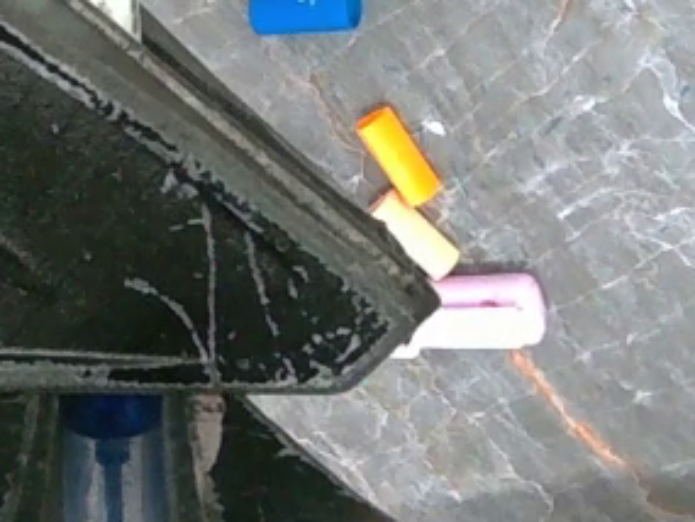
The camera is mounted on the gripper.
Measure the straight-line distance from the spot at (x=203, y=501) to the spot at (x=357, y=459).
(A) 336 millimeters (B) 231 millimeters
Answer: A
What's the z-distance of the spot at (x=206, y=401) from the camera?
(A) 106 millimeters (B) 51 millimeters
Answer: A
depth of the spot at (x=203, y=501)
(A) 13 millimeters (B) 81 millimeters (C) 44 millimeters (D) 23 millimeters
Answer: B
